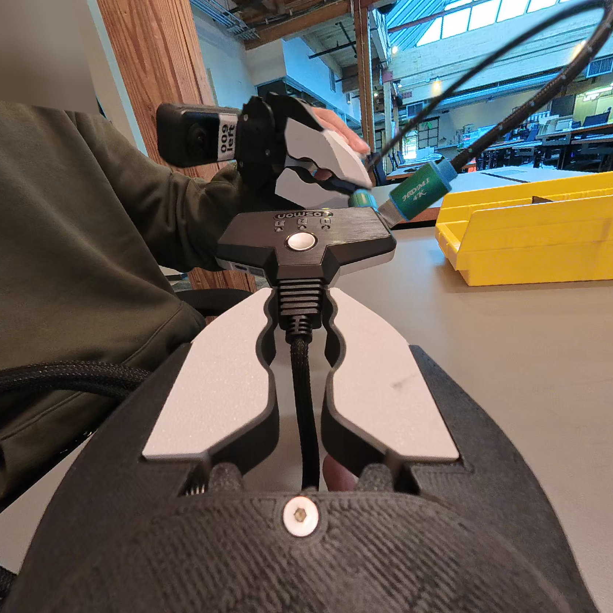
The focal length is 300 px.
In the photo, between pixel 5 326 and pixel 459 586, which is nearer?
pixel 459 586

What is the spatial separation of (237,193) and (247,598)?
0.390 metres

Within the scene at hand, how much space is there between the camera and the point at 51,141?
0.311 m

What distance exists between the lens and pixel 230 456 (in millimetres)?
66

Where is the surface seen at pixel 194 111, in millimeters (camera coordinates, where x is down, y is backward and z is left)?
(-154, -233, 89)

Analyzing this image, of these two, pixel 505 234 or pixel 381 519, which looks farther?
pixel 505 234

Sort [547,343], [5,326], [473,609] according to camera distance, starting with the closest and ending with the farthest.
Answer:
[473,609]
[5,326]
[547,343]

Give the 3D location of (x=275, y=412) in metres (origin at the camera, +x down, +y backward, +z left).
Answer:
(0.027, -0.075, 0.008)

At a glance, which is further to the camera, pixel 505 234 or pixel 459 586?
pixel 505 234

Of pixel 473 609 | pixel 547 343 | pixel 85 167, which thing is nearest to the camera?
pixel 473 609

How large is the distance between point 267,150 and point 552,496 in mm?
318

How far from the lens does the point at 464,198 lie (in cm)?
53.7

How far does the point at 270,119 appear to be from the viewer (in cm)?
25.9

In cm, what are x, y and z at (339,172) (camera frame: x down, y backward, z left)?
(-10.4, -23.2, -2.6)

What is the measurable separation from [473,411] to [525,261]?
1.277ft

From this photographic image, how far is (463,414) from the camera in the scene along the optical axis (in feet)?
0.238

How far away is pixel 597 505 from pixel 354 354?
0.168m

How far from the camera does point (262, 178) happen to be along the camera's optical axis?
28.9cm

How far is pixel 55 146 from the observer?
0.314 meters

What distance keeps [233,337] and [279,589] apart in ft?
0.215

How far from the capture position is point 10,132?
276mm

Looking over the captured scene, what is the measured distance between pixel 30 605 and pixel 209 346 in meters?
0.060

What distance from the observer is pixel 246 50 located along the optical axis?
15.667 ft
